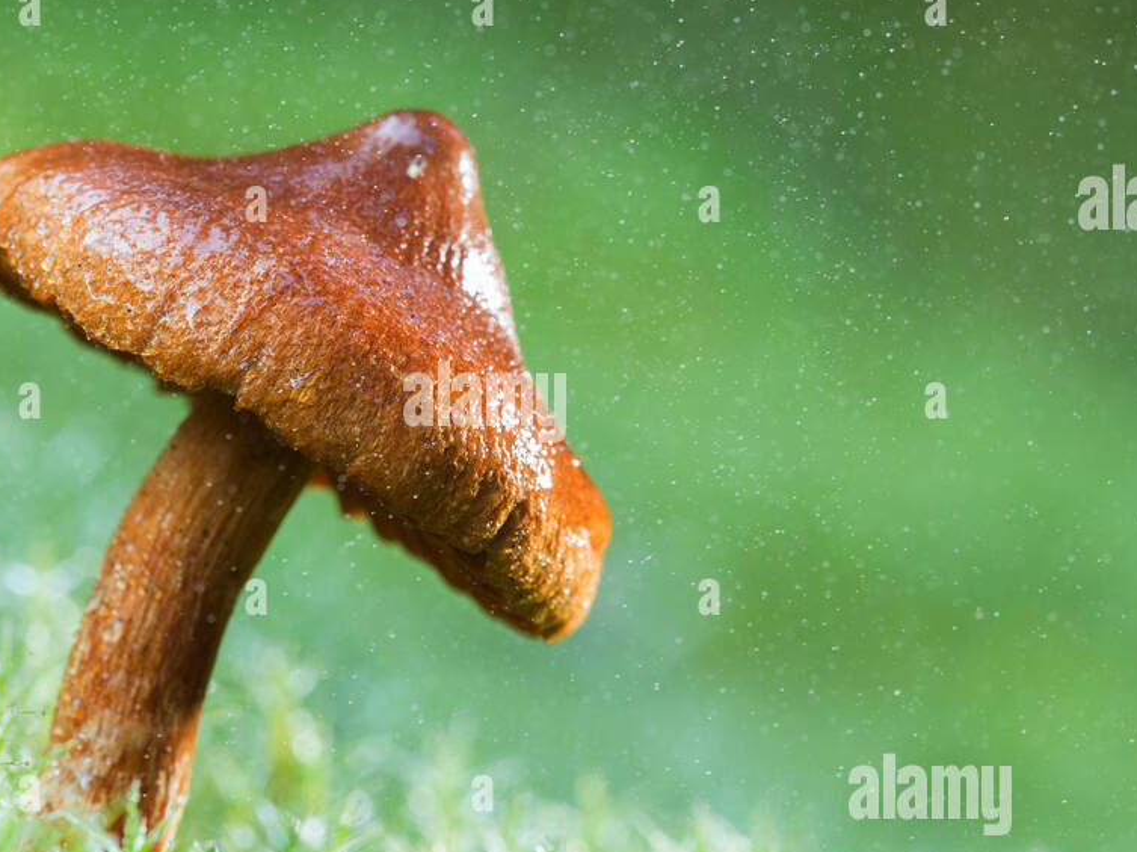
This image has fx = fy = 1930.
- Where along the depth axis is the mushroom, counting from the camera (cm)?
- approximately 9.8 cm
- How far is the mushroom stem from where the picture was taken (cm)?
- approximately 11.5 cm
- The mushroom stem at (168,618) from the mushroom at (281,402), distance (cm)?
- approximately 2.3 cm
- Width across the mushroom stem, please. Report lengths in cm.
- approximately 0.8 cm
